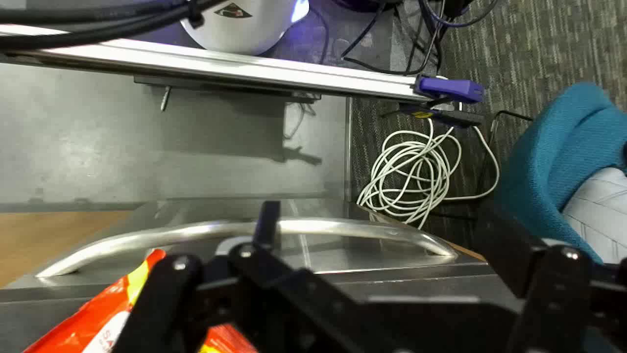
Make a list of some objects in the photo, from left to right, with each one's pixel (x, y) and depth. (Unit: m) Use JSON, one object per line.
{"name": "white plastic device", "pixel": [243, 27], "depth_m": 0.404}
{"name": "coiled white cable", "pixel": [427, 170], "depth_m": 1.429}
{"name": "purple clamp", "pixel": [465, 91], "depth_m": 0.477}
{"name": "teal chair", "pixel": [581, 133], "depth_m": 1.091}

